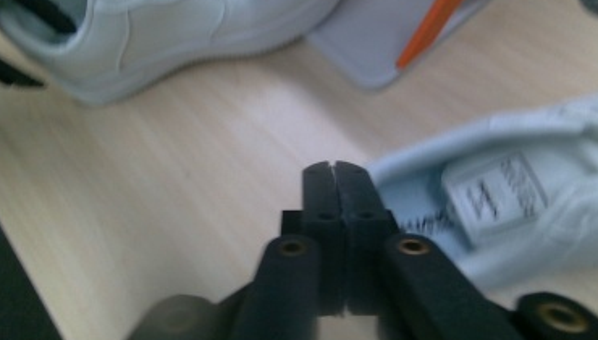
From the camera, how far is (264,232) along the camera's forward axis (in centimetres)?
27.4

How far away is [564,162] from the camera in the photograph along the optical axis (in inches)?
7.16

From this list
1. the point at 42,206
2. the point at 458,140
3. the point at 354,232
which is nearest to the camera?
the point at 354,232

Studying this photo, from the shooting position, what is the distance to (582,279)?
233 mm

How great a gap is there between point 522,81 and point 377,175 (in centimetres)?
17.9

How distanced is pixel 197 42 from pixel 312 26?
0.334 feet

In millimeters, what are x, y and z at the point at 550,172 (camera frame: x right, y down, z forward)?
(134, 1, 184)

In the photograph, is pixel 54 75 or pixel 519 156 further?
pixel 54 75

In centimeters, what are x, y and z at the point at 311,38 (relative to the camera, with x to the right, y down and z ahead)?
(1.1, -11.9, 31.7)

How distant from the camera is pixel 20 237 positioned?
305mm

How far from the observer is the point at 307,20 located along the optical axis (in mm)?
305

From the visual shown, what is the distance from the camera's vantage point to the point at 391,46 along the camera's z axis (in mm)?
299

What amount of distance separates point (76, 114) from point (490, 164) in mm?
358

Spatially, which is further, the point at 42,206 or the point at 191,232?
the point at 42,206

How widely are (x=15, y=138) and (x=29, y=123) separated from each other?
0.02m

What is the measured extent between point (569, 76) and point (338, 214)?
0.988 feet

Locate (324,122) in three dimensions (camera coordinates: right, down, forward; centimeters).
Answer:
(2.1, -4.0, 29.7)

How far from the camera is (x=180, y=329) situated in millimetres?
52

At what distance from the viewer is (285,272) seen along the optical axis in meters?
0.06

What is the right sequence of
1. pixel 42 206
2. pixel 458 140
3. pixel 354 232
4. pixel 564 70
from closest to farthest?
1. pixel 354 232
2. pixel 458 140
3. pixel 564 70
4. pixel 42 206

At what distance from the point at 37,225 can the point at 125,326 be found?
125 millimetres

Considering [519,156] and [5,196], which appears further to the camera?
[5,196]

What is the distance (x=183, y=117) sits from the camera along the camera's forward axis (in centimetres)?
32.0
